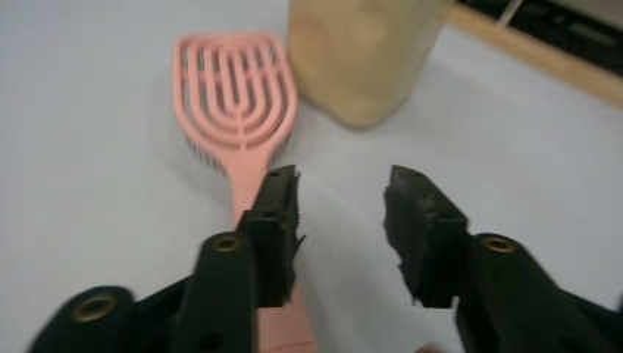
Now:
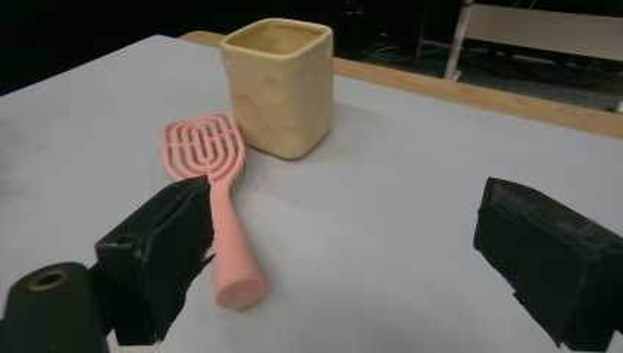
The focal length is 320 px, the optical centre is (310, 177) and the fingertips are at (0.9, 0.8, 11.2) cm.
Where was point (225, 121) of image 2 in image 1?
[270, 48]
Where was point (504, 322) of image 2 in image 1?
out of view
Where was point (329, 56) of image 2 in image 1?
out of view
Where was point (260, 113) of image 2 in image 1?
[331, 51]
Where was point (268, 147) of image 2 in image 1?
[325, 103]
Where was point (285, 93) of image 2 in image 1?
[385, 35]
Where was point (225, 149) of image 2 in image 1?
[268, 96]
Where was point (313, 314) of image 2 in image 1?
out of view
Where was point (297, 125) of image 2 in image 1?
[382, 84]
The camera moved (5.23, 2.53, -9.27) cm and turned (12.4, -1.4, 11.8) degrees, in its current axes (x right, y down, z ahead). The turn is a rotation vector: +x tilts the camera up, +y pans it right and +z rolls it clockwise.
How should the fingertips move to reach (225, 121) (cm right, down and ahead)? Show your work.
Match in image 1: (270, 48)
Lens distortion: small
With the camera's turn undone = (270, 48) rotated by (-12.4, 1.4, -11.8) degrees = (263, 132)
Shift in x = 263 - 225 = 38 px
Pixels from centre = 263 - 310 = -47 px
Depth = (focal length * move right - pixels from centre * move ahead) / shift = (320 * 5.23 - (-47) * (-9.27)) / 38 = (1673.6 - 435.69) / 38 = 1237.91 / 38 = 32.6 cm
Right of the camera = (x - centre x) * depth / focal length = (225 - 310) * 32.6 / 320 = -8.7 cm
Down from the camera = (y - centre y) * depth / focal length = (121 - 177) * 32.6 / 320 = -5.7 cm
From the fingertips = (right, down, depth) - fingertips = (-8.7, -5.7, 32.6) - (0.9, 0.8, 11.2) = (-9.6, -6.5, 21.4) cm
Is that point where the fingertips would close? no
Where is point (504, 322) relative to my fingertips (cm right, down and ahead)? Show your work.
Match in image 1: out of view, so can't triangulate
Depth ~ 20.3 cm
Right of the camera ~ 12.5 cm
Down from the camera ~ 9.3 cm
From the fingertips = (right, down, depth) - fingertips = (12.5, 9.3, 20.3) - (0.9, 0.8, 11.2) = (11.6, 8.5, 9.1) cm
Is that point where the fingertips would close? no
